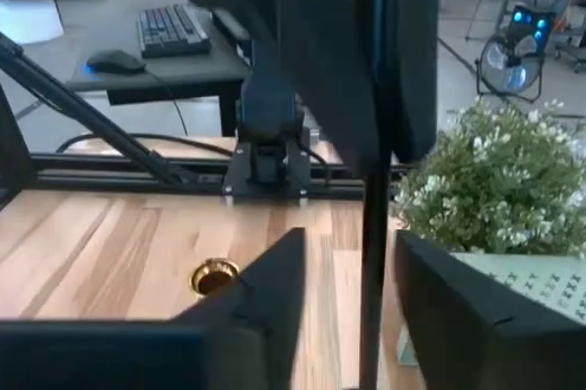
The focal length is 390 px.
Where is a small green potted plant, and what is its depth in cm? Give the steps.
Position in the image: (494, 199)
Edge pixels: (497, 252), (502, 106)
Size in the image = sqrt((502 - 497)^2 + (252 - 106)^2) = 146 px
True size ≈ 12.5 cm
Depth = focal length * true size / size in the image = 390 * 12.5 / 146 = 33.4 cm
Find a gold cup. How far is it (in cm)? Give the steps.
Position in the image: (215, 273)
Edge pixels: (192, 285), (233, 263)
Size in the image = sqrt((233 - 192)^2 + (285 - 263)^2) = 47 px
True size ≈ 2.9 cm
Depth = focal length * true size / size in the image = 390 * 2.9 / 47 = 24.1 cm
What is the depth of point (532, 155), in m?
0.31
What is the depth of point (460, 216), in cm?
32.3
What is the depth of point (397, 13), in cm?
6.5
